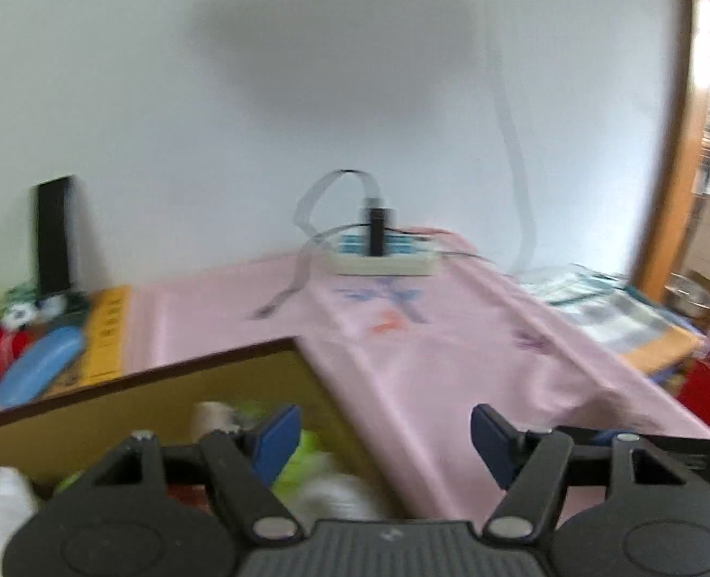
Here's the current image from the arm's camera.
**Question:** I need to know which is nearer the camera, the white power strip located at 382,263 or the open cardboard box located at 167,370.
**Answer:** The open cardboard box, I think.

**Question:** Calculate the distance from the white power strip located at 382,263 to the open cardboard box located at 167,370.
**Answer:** About 39.8 cm.

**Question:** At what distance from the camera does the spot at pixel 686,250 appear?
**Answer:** Estimated at 128.5 cm.

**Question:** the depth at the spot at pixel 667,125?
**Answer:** Roughly 96.6 cm from the viewpoint.

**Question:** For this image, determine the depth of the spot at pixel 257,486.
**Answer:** Roughly 7.2 cm from the viewpoint.

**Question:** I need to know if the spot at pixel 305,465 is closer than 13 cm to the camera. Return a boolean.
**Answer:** false

